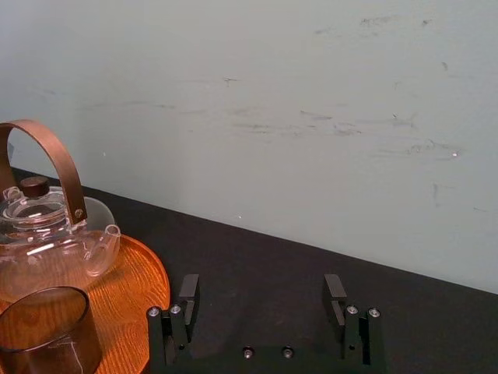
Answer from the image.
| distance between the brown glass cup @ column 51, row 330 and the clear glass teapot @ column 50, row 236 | 9.2 centimeters. |
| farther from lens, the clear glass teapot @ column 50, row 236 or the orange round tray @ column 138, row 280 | The orange round tray. |
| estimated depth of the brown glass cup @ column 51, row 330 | 27.7 centimeters. |
